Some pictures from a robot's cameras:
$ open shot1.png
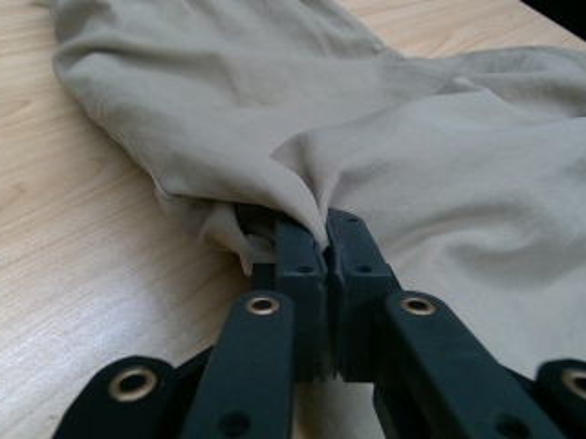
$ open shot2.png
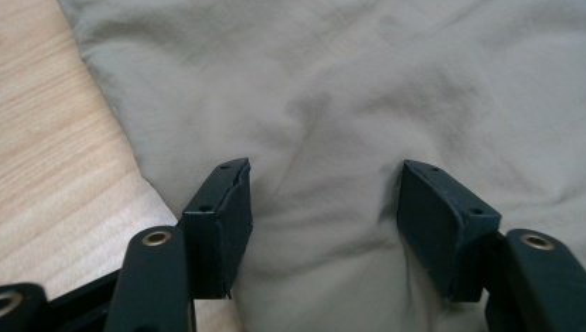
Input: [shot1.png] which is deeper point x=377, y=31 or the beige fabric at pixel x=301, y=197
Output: point x=377, y=31
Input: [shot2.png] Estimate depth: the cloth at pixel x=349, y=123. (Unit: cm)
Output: 10.7
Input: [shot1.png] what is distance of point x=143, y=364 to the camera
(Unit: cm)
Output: 6.0
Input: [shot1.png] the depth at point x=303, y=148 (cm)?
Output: 16.3
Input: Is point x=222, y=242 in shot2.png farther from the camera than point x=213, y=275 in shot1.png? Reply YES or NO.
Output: NO
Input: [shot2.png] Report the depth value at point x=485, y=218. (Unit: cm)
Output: 6.7
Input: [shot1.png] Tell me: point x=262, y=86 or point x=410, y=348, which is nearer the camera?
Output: point x=410, y=348
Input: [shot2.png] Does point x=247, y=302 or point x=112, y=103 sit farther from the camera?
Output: point x=112, y=103
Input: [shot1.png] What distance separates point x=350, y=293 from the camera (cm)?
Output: 8.0
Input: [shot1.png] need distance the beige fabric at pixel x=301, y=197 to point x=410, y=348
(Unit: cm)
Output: 5.8
